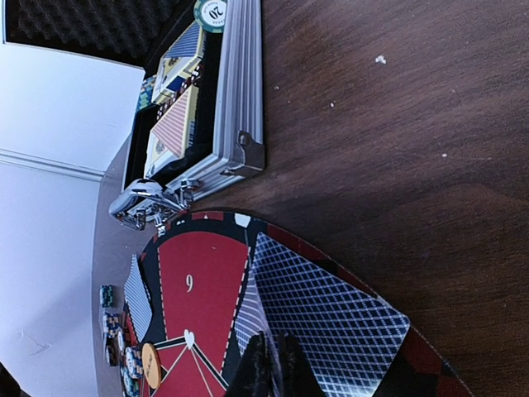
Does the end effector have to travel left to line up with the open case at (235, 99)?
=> Yep.
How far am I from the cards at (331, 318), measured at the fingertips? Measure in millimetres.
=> About 26 mm from the cards at (331, 318).
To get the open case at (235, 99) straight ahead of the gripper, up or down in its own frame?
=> Move up.
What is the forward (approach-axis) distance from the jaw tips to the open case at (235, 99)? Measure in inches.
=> Estimated 3.8 in.
